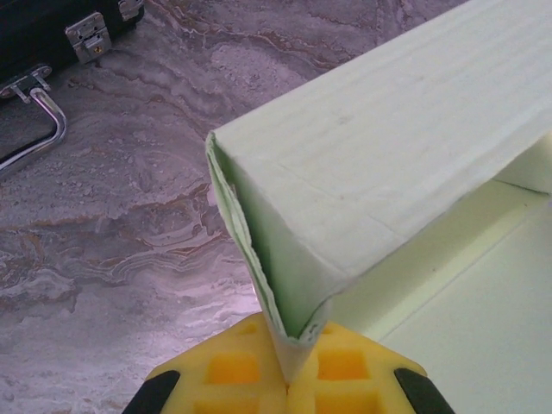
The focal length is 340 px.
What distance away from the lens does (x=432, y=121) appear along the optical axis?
6.5 cm

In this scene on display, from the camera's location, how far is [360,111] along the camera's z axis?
0.068 metres

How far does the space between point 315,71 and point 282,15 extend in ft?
0.198

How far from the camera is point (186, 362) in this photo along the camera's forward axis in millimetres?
66

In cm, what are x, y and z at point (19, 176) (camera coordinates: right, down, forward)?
(-18.6, -2.2, 23.8)

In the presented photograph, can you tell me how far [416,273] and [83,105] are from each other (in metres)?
0.259

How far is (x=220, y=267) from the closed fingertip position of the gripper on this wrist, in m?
0.186

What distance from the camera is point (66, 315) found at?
237mm

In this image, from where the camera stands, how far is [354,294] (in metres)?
0.144

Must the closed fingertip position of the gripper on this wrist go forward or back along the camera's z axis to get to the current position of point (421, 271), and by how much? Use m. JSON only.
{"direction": "forward", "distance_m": 0.055}

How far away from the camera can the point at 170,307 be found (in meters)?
0.257

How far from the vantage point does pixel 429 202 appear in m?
0.056

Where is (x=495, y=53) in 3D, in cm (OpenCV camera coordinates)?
(4.8, -3.4, 7.4)

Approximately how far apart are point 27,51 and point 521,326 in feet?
0.995

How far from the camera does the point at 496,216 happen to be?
15.9 cm

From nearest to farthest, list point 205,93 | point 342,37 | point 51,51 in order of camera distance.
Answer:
point 51,51
point 205,93
point 342,37

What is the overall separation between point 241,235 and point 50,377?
250 millimetres

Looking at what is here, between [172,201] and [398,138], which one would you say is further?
[172,201]

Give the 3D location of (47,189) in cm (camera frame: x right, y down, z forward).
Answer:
(-16.9, -1.3, 24.2)

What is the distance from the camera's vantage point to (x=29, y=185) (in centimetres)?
23.9

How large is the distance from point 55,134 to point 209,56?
13.5cm

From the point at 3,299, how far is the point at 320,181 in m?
0.266

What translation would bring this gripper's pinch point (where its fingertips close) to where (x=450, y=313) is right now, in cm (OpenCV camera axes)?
(7.1, 1.0, 4.9)

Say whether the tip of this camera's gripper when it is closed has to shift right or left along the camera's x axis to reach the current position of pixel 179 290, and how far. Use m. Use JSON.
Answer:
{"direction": "left", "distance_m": 0.079}

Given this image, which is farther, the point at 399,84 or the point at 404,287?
the point at 404,287

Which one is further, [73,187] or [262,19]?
[262,19]

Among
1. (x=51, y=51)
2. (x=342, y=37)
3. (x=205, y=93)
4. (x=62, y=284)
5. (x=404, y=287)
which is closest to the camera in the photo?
(x=404, y=287)
